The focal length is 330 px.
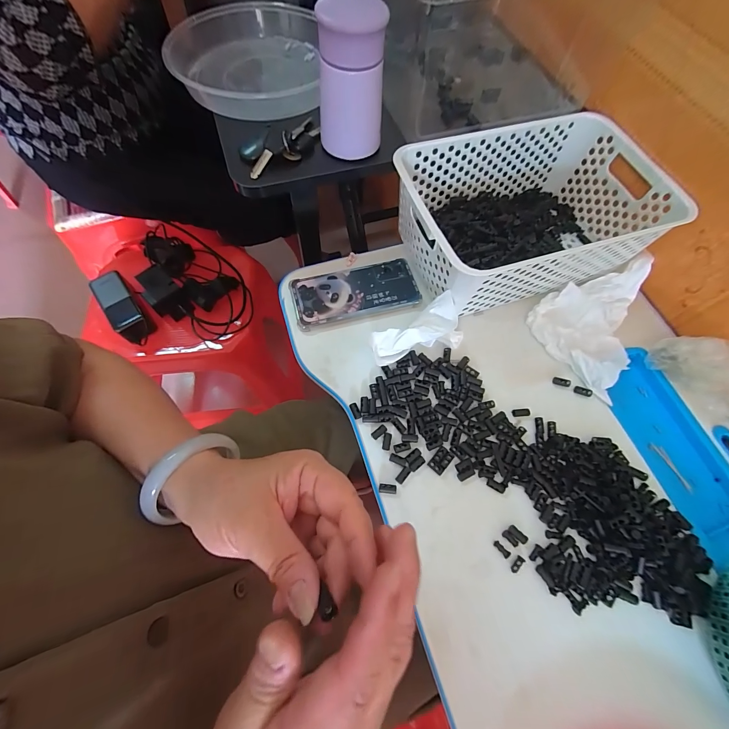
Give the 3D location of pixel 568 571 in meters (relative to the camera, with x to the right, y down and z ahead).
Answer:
(0.199, 0.202, 0.322)

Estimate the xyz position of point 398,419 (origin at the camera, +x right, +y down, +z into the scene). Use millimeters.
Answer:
(39, 62, 375)

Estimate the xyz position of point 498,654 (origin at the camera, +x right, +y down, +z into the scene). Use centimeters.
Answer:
(12.1, 26.2, 29.8)

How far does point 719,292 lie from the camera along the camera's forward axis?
0.398 m

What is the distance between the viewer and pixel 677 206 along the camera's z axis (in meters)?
0.405

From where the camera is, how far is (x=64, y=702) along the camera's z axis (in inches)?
6.06

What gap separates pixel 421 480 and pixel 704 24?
0.577 m

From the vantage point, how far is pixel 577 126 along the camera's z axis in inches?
18.61

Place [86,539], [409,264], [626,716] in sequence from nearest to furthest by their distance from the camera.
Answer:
[86,539] → [626,716] → [409,264]

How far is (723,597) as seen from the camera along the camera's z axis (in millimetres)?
302

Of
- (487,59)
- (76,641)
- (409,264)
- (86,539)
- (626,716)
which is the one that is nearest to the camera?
(76,641)

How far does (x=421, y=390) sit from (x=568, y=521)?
20.1 centimetres

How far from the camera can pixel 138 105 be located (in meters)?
0.616

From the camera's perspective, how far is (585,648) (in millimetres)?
297

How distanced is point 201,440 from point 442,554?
252 mm

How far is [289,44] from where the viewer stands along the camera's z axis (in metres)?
0.520

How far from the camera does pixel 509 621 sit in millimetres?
309

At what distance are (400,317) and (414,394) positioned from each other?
0.365 ft

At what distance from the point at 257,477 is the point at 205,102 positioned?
51.0 centimetres

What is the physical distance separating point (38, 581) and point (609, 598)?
44.1cm

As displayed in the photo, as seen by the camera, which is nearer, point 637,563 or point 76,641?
point 76,641

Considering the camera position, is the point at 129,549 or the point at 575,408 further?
the point at 575,408

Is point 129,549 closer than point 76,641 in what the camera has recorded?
No
